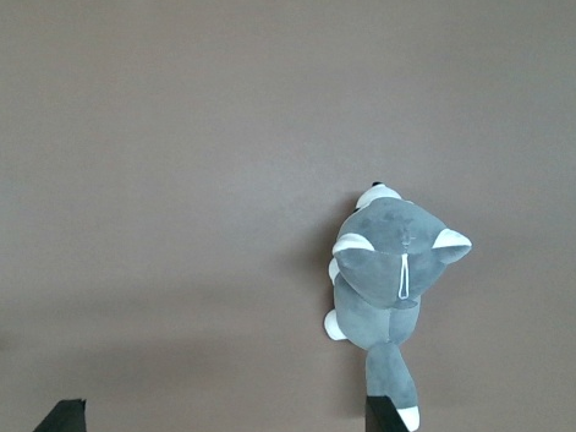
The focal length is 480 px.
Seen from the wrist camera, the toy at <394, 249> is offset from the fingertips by 15.0 centimetres to the right.
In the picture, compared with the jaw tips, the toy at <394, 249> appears higher.
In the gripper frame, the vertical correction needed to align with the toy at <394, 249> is 0.7 centimetres up.
